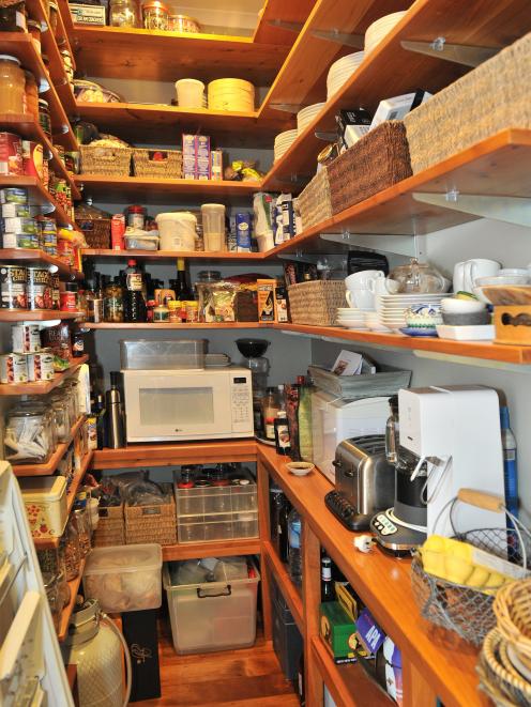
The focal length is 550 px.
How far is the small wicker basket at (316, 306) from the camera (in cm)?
189.7
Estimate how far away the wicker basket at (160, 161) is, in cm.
260.2
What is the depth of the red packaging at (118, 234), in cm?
265.6
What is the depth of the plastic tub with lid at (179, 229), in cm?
268.0
